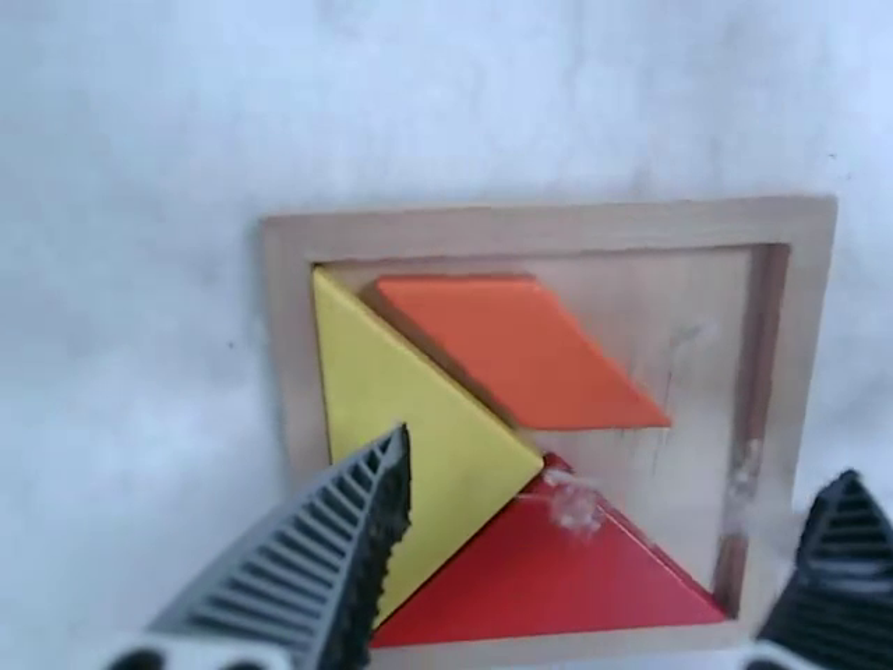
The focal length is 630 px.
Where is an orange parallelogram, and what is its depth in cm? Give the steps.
Position in the image: (523, 351)
Opposite edges: (484, 398), (562, 305)
Apparent size = sqrt((562 - 484)**2 + (398 - 305)**2) = 121 px
Physical size ~ 2.8 cm
Depth = focal length * physical size / apparent size = 630 * 2.8 / 121 = 14.6 cm
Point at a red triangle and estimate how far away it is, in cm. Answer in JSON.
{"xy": [558, 572], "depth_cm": 15.9}
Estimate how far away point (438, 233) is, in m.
0.135
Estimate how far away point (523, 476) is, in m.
0.148
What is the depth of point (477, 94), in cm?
13.1
